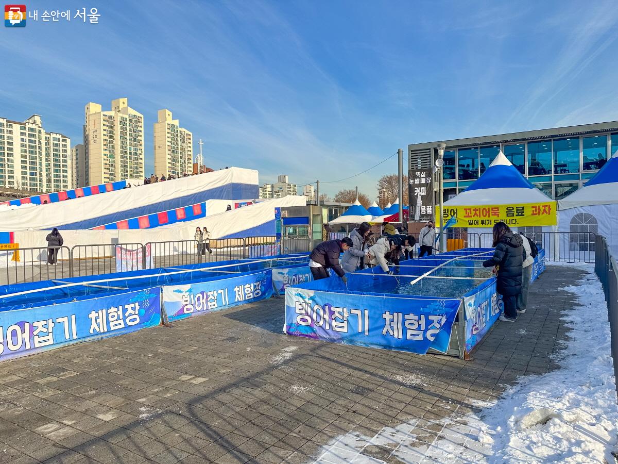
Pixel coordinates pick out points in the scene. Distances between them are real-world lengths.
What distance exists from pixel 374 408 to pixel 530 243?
659 cm

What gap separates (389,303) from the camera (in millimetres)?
6164

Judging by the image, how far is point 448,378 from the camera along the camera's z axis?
203 inches

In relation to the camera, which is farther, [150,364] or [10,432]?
[150,364]

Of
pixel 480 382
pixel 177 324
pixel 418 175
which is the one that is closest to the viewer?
pixel 480 382

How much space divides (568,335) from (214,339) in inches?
237

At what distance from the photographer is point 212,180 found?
40.4m

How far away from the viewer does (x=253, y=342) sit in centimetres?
681

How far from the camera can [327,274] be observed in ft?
30.1

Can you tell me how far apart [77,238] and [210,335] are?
21.6 m

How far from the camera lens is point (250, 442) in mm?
3672

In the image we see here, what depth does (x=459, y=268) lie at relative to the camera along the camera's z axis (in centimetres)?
1023

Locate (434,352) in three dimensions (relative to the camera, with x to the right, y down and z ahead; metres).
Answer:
(1.87, 1.80, 6.09)

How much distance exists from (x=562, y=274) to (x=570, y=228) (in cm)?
454

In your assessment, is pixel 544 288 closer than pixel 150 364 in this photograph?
No

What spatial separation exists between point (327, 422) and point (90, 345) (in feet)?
15.3

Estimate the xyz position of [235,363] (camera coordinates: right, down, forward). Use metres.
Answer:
(-1.03, 1.85, 5.75)

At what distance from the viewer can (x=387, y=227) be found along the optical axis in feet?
36.2

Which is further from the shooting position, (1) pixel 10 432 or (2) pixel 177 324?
(2) pixel 177 324

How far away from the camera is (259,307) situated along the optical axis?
966cm

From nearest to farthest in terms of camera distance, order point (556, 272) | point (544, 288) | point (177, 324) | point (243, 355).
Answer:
point (243, 355) → point (177, 324) → point (544, 288) → point (556, 272)

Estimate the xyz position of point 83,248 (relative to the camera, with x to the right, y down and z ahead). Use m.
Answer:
(-13.81, 1.03, 25.00)

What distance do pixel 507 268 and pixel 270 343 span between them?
4701 millimetres
